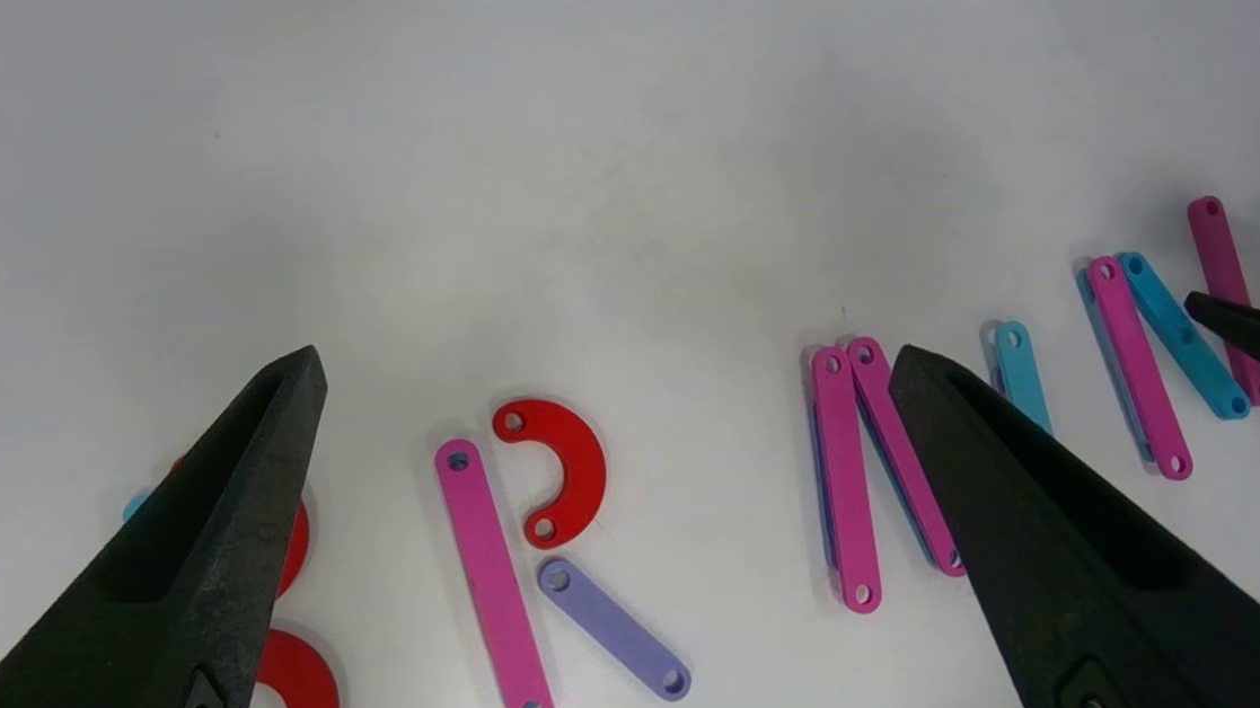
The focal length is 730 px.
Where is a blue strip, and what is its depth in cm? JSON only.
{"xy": [1168, 319], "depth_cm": 40.8}
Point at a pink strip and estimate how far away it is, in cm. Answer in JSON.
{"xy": [481, 542], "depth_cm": 31.6}
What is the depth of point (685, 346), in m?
0.359
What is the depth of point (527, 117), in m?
0.358
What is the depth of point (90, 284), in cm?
31.0
